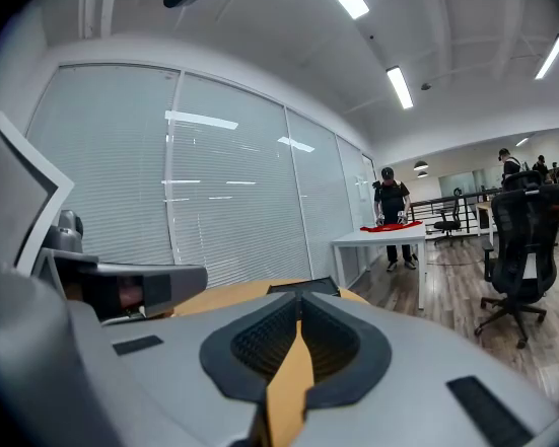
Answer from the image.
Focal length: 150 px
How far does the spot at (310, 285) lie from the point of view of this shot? around 0.52 m
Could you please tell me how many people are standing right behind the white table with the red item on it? There is one person standing behind that table.
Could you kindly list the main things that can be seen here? In view are a dark gripper, a pale grey surface, a white table with a red item on it, people in dark clothes, black office chairs, glass panels with blinds, a black railing and ceiling lights.
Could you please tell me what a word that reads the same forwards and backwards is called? It is called a palindrome.
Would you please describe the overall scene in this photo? This is an indoor, office-like room with a wood-look floor, bright ceiling lights and large glass panels with blinds along one side. A person in dark clothes and a cap stands at a white table, and a black office chair is on the right. Dark gripper jaws and a pale grey surface fill the foreground.
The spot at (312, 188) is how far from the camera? around 1.61 m
